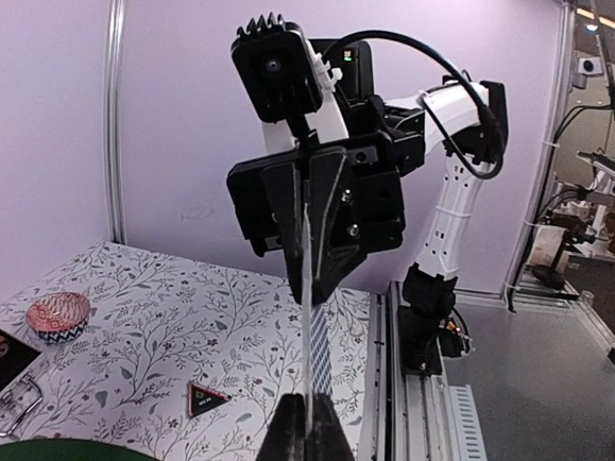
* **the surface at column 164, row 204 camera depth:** 88 cm
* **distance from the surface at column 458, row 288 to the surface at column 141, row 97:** 90 cm
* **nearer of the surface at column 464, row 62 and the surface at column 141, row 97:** the surface at column 464, row 62
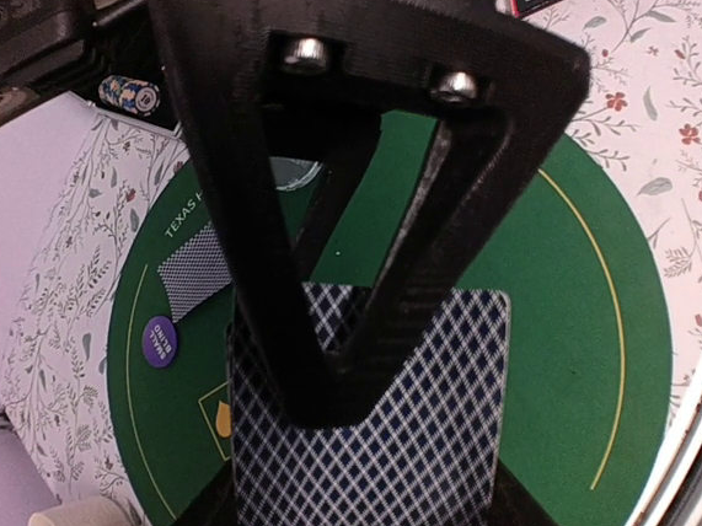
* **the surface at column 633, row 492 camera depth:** 20 cm
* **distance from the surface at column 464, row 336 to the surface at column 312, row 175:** 27 cm
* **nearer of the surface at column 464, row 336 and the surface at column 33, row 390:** the surface at column 464, row 336
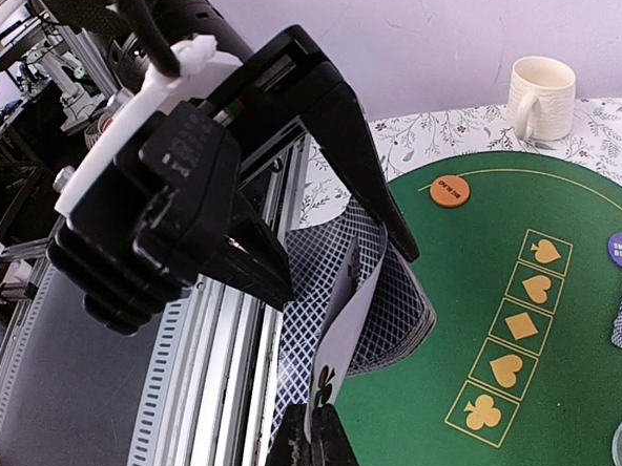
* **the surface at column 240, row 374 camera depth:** 35 cm
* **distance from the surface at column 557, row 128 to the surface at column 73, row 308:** 78 cm
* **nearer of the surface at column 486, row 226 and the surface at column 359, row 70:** the surface at column 486, row 226
